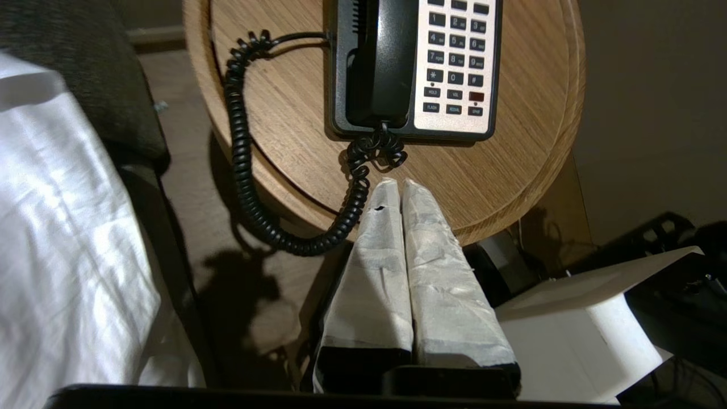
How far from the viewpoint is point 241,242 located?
890 millimetres

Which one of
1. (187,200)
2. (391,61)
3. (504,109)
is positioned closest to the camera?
(391,61)

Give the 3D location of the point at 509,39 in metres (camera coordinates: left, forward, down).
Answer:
(-0.144, 0.372, -0.170)

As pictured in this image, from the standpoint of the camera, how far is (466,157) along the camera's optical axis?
14.31 inches

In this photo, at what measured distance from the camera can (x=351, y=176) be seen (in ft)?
1.070

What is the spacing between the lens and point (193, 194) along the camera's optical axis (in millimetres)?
845

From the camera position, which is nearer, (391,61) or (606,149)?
(391,61)

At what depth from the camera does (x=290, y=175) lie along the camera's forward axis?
31.3 cm

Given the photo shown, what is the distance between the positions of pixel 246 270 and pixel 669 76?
3.642ft

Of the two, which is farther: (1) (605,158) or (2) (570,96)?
(1) (605,158)

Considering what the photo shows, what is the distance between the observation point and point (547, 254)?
1.131 metres

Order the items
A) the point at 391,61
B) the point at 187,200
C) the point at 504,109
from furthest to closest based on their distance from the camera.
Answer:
1. the point at 187,200
2. the point at 504,109
3. the point at 391,61

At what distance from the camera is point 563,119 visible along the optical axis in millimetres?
396

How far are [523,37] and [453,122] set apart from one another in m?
0.144

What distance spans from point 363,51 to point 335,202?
0.408ft

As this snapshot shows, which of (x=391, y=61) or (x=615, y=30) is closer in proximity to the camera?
(x=391, y=61)

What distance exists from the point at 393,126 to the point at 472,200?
4.85 inches

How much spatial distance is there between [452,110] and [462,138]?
0.026m

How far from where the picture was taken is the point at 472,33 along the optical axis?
0.309 m

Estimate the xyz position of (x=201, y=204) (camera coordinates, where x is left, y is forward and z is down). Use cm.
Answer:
(38.0, 85.2, -1.0)

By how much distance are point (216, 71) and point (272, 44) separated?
4.9cm

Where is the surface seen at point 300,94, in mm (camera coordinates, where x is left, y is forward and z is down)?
(55, 313, -97)

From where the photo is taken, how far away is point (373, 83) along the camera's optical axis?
0.262 m
